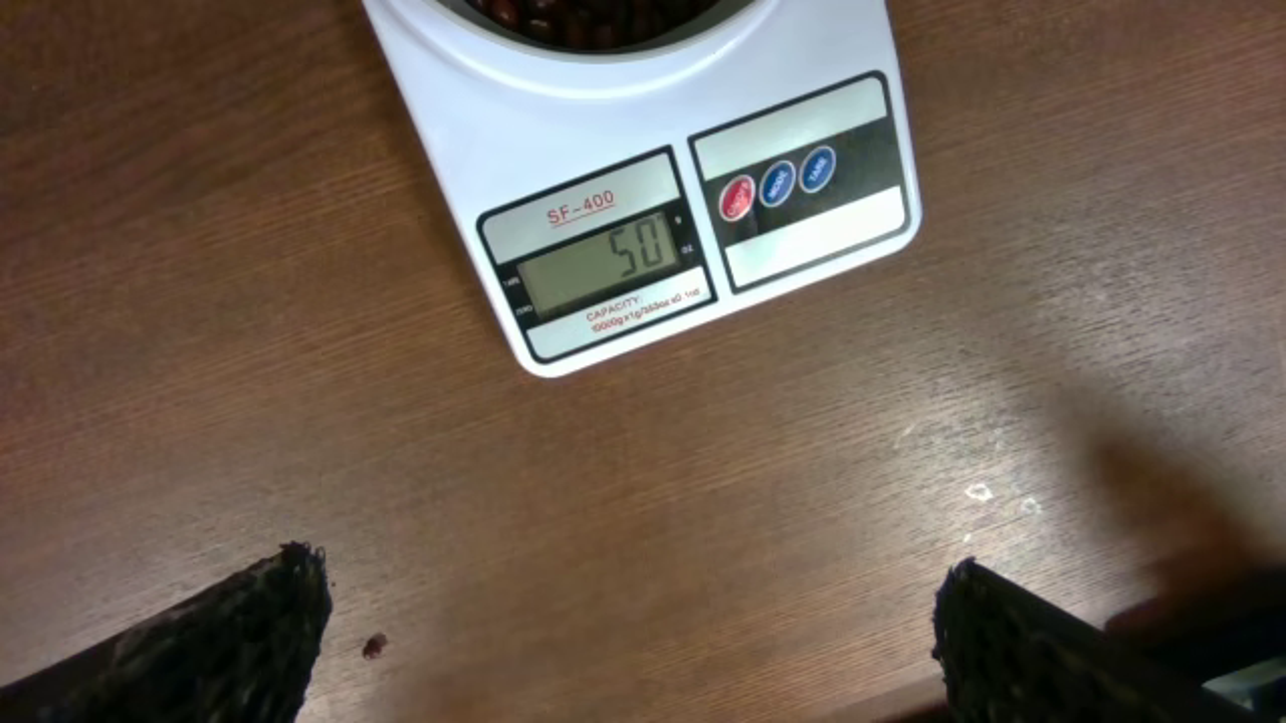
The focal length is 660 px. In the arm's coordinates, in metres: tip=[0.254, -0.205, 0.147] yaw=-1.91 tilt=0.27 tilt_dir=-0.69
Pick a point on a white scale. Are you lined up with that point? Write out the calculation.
White scale: pixel (676, 177)
Where the gripper would land: (604, 366)
Gap right in the image: about 0.023 m
Gap up in the image: about 0.069 m
Image right, in the arm's axes = (cos(yaw), sin(yaw)) = (cos(-1.91), sin(-1.91)) = (-0.333, -0.943)
Image up, in the arm's axes = (-sin(yaw), cos(yaw)) = (0.943, -0.333)
Move = gap right * image right + gap up * image up = 0.023 * (-0.333, -0.943) + 0.069 * (0.943, -0.333) = (0.057, -0.045) m
New position = tip + move = (0.254, -0.205) + (0.057, -0.045) = (0.311, -0.250) m
Distance to move = sqrt(0.057^2 + (-0.045)^2) = 0.073 m
Lined up (within 0.02 m)? 0.073 >= 0.02, so no
